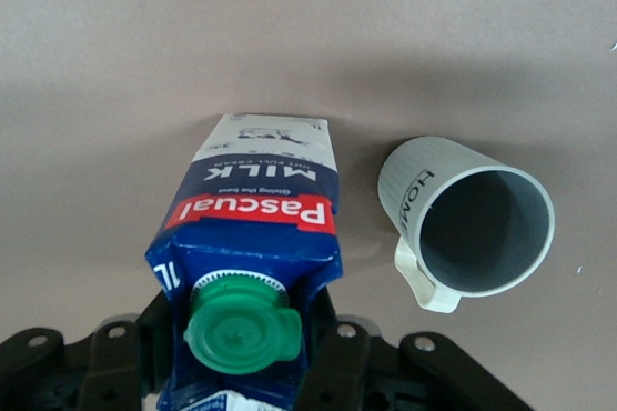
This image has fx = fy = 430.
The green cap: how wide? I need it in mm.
34 mm

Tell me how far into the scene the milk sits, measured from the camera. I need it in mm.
131 mm

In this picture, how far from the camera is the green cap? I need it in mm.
127 mm

